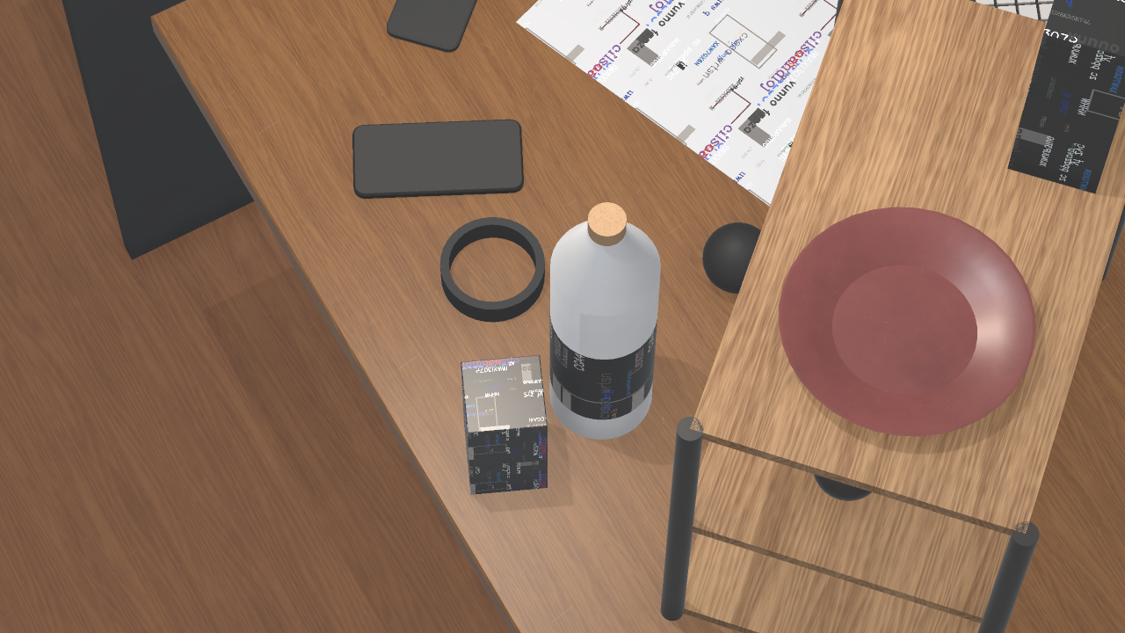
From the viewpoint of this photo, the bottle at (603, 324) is 2.46 m away.
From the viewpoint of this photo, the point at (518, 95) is 2.81 m away.
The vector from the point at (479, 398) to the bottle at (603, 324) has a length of 0.14 m.
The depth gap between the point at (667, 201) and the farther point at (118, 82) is 0.65 m.
